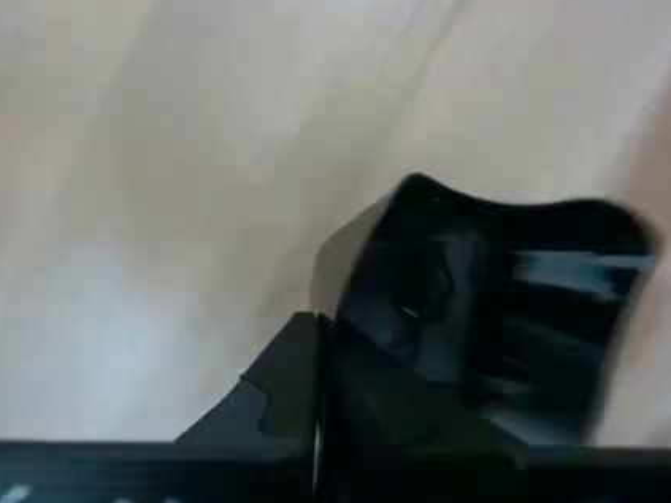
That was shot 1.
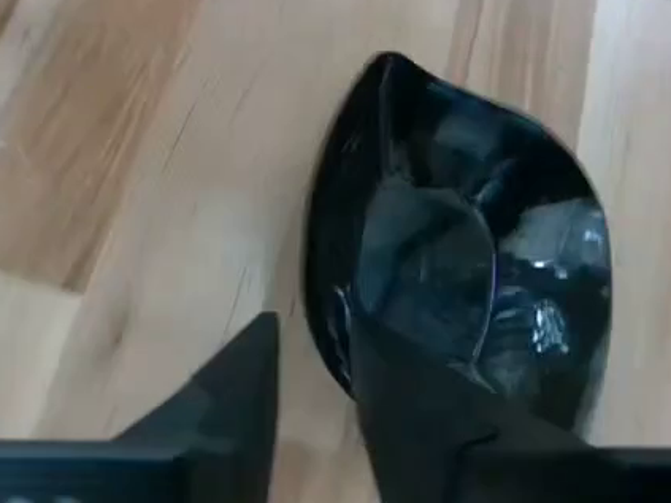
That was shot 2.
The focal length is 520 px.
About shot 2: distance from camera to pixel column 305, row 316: 4.7 in
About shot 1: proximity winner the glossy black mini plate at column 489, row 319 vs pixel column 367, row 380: Pixel column 367, row 380
